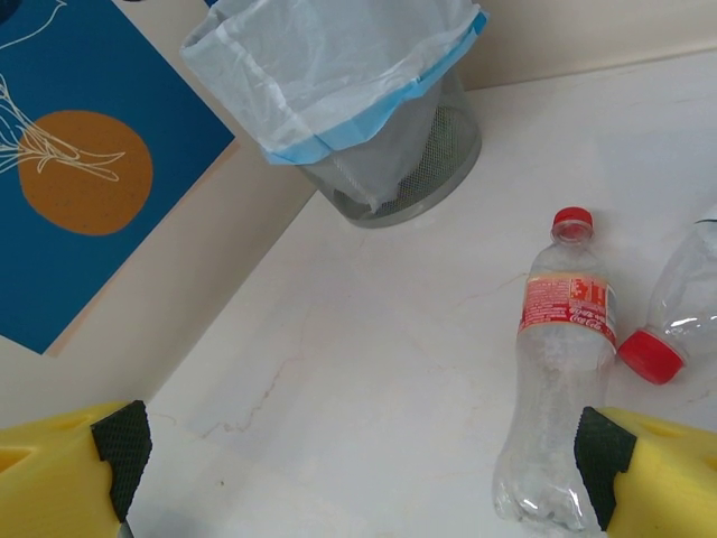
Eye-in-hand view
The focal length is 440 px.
Where along the depth axis is the surface at 683,299, counting from the camera, in cm? Reply in plain English.
The surface at 683,299 sits 26.8 cm from the camera.

What's the z-distance of the surface at 596,173 from the camera, in cm? Reply in plain English.
In camera coordinates, the surface at 596,173 has a depth of 41.8 cm.

Roughly how much farther back than the surface at 134,475 is the surface at 241,224, in cm? Reply in plain English.
The range offset of the surface at 241,224 beyond the surface at 134,475 is 63.9 cm.

